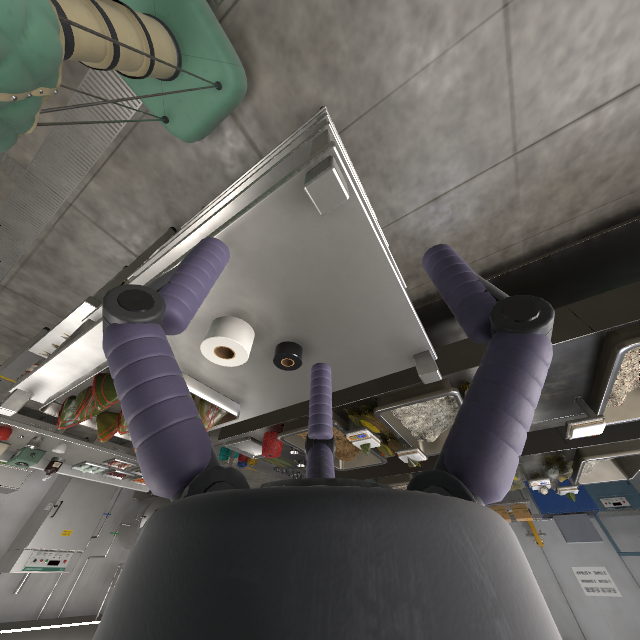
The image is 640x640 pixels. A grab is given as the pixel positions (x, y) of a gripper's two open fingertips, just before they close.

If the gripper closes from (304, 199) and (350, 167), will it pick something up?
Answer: Yes

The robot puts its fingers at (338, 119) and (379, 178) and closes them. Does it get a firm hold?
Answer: No

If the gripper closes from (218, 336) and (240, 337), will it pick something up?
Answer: No

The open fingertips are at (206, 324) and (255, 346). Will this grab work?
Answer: Yes

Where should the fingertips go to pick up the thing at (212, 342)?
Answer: [[203, 330], [254, 346]]

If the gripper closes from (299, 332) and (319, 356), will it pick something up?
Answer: No

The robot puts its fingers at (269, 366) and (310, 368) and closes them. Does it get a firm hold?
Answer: No

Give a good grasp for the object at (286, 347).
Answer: [[269, 350], [307, 354]]

